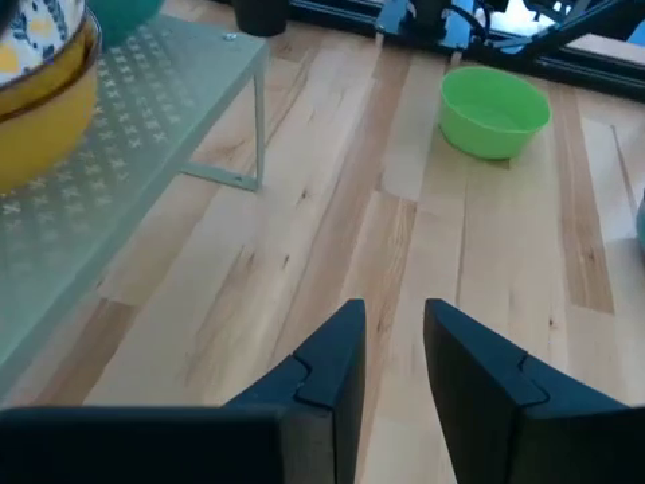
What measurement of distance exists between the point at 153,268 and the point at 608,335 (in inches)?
14.09

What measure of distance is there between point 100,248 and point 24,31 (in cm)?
8.3

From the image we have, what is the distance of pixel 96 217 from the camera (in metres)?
0.193

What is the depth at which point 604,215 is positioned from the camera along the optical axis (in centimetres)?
40.9

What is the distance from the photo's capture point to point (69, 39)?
6.37 inches

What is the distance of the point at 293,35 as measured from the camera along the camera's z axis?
23.17 inches

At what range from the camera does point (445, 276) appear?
352 mm

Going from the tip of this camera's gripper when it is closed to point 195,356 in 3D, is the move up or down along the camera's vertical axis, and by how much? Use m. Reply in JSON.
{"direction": "down", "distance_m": 0.057}

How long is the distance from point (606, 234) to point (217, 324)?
361 millimetres

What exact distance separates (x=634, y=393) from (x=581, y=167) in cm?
25.6

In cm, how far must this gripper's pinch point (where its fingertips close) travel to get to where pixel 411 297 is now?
23.6

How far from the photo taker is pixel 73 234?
187 mm

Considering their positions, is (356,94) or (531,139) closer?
(531,139)

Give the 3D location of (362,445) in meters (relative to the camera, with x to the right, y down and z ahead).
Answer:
(0.025, 0.127, 0.267)

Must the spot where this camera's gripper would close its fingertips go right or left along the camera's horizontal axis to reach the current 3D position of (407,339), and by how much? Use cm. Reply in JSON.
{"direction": "right", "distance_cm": 4.4}

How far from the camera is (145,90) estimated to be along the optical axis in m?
0.254

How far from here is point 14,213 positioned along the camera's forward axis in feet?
0.634

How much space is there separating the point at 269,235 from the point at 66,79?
0.219 metres

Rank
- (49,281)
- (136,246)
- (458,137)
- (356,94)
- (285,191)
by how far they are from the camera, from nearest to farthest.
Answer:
(49,281)
(136,246)
(285,191)
(458,137)
(356,94)

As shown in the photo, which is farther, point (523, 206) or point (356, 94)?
point (356, 94)

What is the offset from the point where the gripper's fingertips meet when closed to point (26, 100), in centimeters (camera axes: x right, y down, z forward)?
(-11.4, -6.6, 4.0)

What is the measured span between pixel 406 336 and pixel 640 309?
20.6cm

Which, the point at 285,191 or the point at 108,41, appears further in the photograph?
the point at 285,191

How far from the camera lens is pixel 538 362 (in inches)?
2.75

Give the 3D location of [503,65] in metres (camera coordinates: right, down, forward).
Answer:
(0.245, -0.240, 0.571)

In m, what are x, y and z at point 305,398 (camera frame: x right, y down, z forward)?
(-0.002, 0.022, 0.060)

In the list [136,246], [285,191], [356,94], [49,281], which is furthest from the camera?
[356,94]
